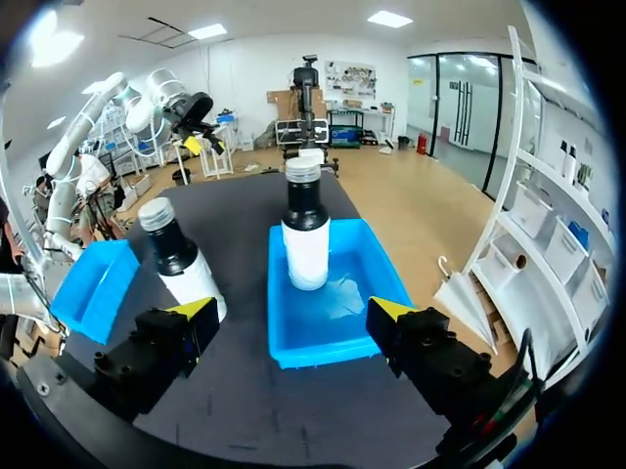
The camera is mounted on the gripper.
Please report the distance between the lens and point (187, 277). [inches] Number only.
8.2
So how far is point (199, 346) from point (324, 148)? [inches] Number only.
139.3
Depth estimate for point (455, 153), please. [inches] Number only.
109.3
Depth reading at point (282, 255)? [inches] Number only.
13.5
Which of the two, point (253, 180) or point (432, 92), is further from the camera?
point (432, 92)
From the camera, how far is point (324, 148)? [inches] Number only.
129.5
Could you estimate how far point (199, 346) is from the camera? [inches] Number only.
2.8
